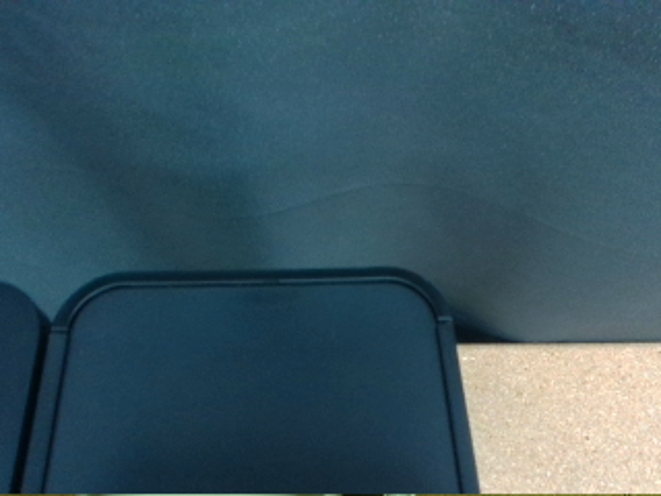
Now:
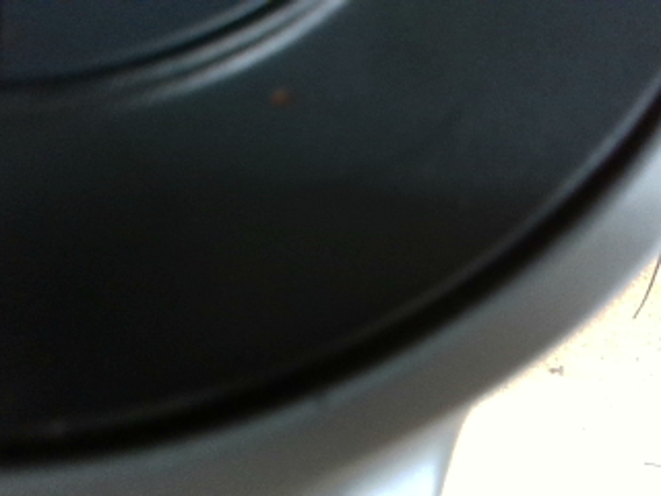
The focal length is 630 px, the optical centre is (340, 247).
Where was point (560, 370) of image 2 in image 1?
out of view
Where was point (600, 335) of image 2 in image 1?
out of view
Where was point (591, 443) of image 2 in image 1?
out of view
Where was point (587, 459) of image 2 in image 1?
out of view
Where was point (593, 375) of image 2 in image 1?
out of view
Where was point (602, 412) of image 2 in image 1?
out of view
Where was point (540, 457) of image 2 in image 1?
out of view
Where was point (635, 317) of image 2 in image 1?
out of view
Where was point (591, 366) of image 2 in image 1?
out of view
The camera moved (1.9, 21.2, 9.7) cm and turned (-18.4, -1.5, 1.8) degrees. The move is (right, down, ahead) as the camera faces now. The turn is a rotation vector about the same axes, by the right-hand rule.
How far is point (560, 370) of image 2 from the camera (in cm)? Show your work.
In image 1: out of view, so can't triangulate
Estimated depth: about 34.1 cm
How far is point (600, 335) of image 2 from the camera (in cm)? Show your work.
In image 1: out of view, so can't triangulate
Estimated depth: about 34.6 cm
